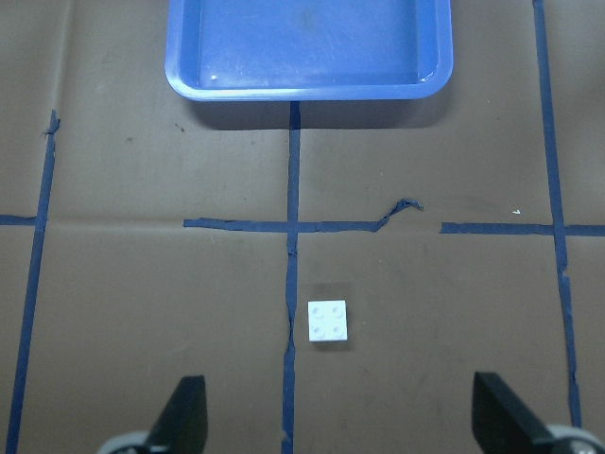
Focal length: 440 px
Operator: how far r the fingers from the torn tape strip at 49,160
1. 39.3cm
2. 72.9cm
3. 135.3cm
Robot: 1
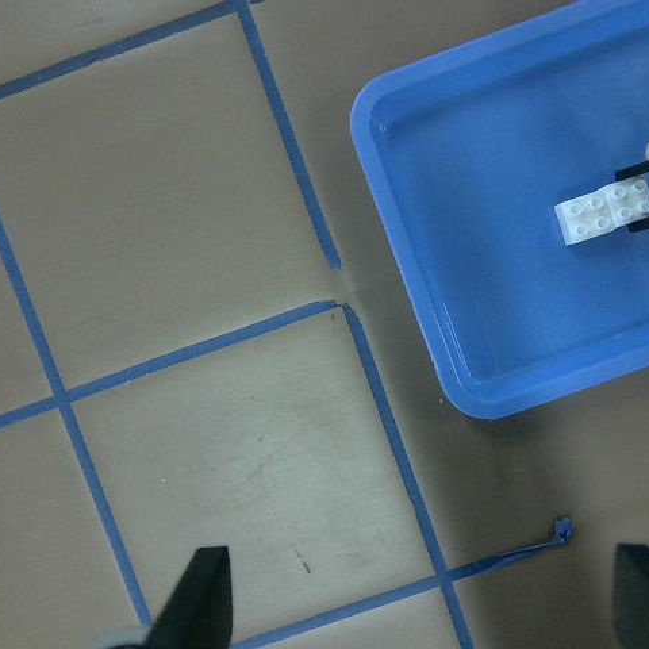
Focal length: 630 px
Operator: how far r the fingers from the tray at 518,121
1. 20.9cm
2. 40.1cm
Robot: 2
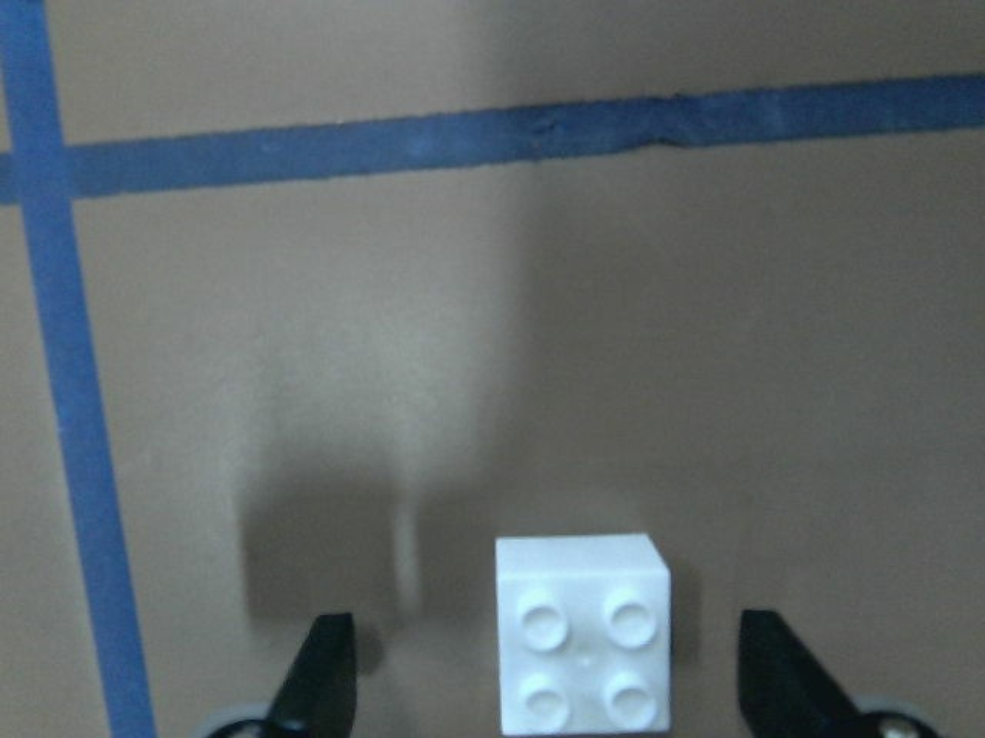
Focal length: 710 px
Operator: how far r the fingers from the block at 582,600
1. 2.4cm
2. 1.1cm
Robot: 1
